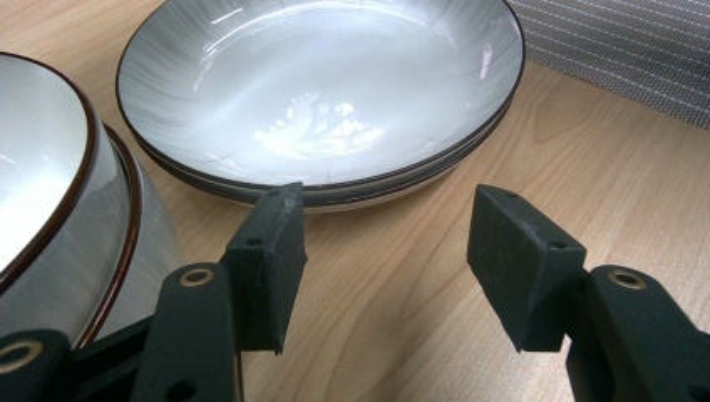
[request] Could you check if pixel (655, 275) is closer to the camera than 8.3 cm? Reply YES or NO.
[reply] NO.
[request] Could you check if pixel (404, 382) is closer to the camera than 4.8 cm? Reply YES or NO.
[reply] NO.
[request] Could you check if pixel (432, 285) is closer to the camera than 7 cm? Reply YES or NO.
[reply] NO.
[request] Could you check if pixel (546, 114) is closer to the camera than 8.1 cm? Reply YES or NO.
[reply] NO.
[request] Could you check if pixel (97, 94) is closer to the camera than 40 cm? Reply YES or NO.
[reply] YES.
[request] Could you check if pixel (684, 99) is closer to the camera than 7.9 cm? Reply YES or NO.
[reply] NO.
